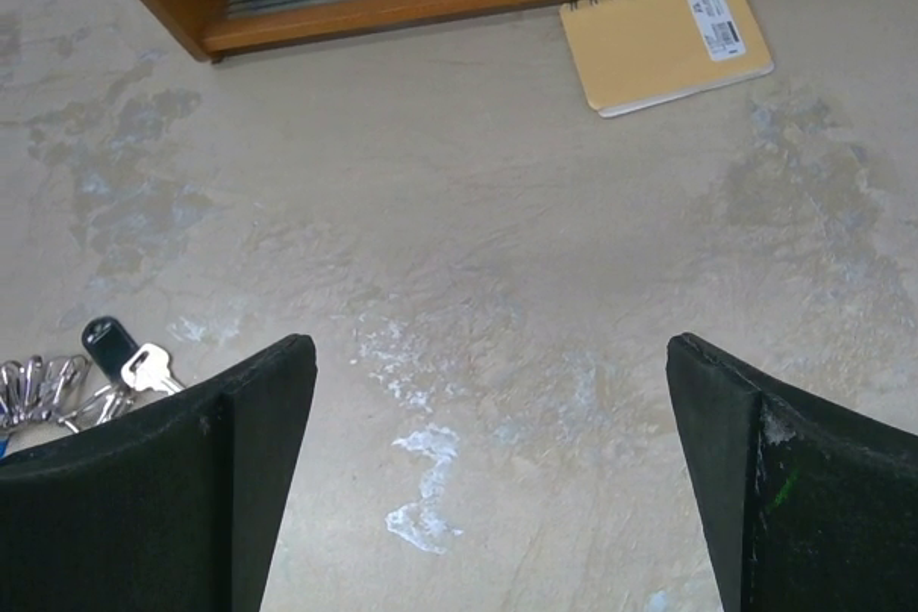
Splitting the photo into two halves along a vertical line through the gripper, is the tan notepad near x=668, y=41 missing from the right or left part? Answer: Left
Which way must the camera pan, left or right, for the plain silver key near x=146, y=373 to arrive at the middle of the frame? Answer: Left
Suppose the tan notepad near x=668, y=41 is dragged straight away from the plain silver key near x=146, y=373. Which way does it move in the camera's view, left or right? Answer: Right
If a gradient fades the image to black at its bottom edge, which of the tan notepad near x=668, y=41 or the plain silver key near x=146, y=373 would be dimmed more? Answer: The plain silver key
